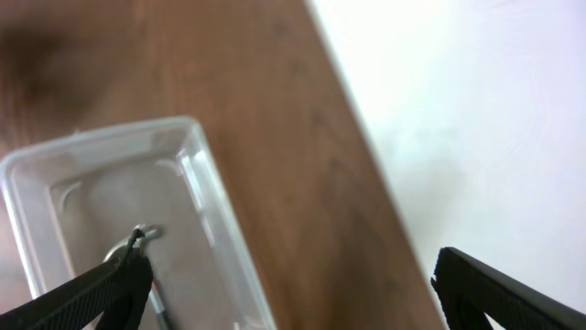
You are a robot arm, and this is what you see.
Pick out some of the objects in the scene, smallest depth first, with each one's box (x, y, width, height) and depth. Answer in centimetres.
- clear plastic bin: [0, 117, 276, 213], 36.9 cm
- black and silver tool: [103, 225, 73, 105], 39.9 cm

